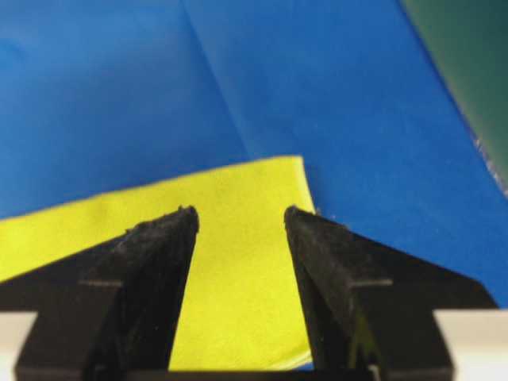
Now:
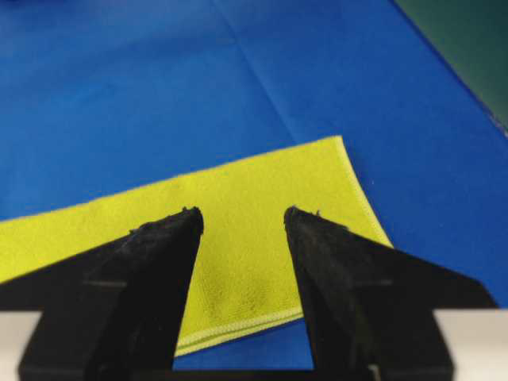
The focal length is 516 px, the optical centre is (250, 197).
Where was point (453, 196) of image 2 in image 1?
[421, 244]
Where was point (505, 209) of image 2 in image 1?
[475, 266]
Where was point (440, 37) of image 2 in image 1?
[429, 24]
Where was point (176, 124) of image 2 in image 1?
[104, 112]
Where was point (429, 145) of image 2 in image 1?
[402, 174]
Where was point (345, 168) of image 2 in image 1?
[303, 199]
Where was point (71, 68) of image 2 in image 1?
out of view
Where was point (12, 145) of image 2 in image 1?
out of view
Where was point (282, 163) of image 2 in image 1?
[229, 184]
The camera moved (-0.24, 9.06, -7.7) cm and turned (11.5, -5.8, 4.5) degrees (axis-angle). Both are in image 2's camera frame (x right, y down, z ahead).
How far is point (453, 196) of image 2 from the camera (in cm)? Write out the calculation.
In image 1: (421, 244)
Lens distortion: small
Without the rotation = (421, 244) rotated by (-11.5, 5.8, -4.5) degrees = (497, 339)
Shift in y = 339 - 196 = 143 px
Pixels from centre = 339 - 197 = 142 px
Depth = (focal length * move down - pixels from centre * move ahead) / shift = (516 * 9.06 - 142 * (-7.7)) / 143 = (4674.96 - (-1093.4)) / 143 = 5768.36 / 143 = 40.3 cm
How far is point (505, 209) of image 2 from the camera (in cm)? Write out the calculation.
In image 1: (475, 266)
Lens distortion: small
Without the rotation = (475, 266) rotated by (-11.5, 5.8, -4.5) degrees = (563, 360)
Shift in y = 360 - 209 = 151 px
Pixels from centre = 360 - 197 = 163 px
Depth = (focal length * move down - pixels from centre * move ahead) / shift = (516 * 9.06 - 163 * (-7.7)) / 151 = (4674.96 - (-1255.1)) / 151 = 5930.06 / 151 = 39.3 cm
